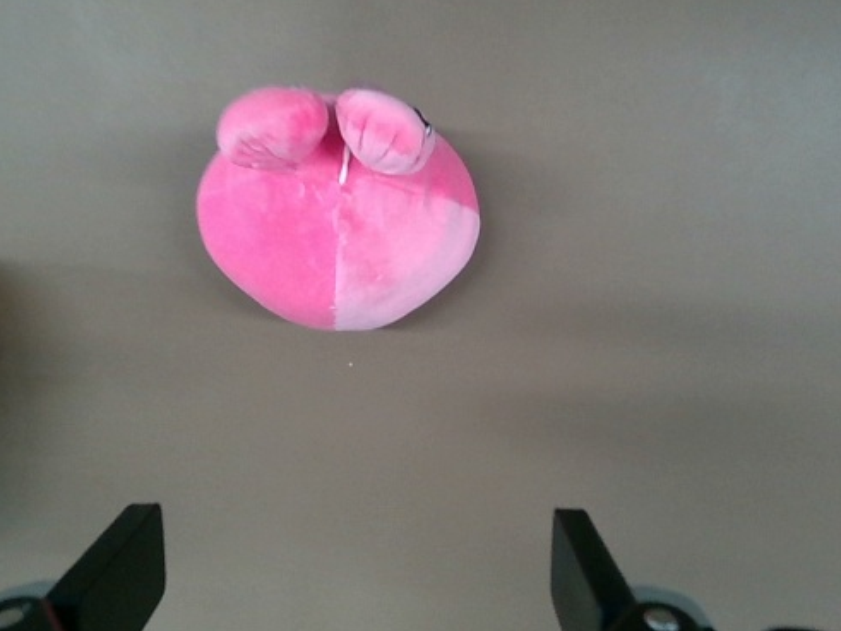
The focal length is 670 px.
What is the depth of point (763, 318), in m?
0.53
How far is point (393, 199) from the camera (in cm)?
38.4
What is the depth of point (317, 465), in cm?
55.6
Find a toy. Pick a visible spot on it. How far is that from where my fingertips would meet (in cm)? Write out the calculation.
Where the fingertips would meet: pixel (365, 525), depth ~ 16.4 cm
Toy: pixel (341, 213), depth ~ 37.5 cm
Ahead = object depth - fingertip depth = 37.5 - 16.4 = 21.1 cm
Right of the fingertips ~ -2.7 cm
Down from the fingertips ~ -9.9 cm
Straight-line distance = sqrt(ahead**2 + right**2 + down**2) = sqrt(21.1**2 + (-2.7)**2 + (-9.9)**2) = 23.5 cm
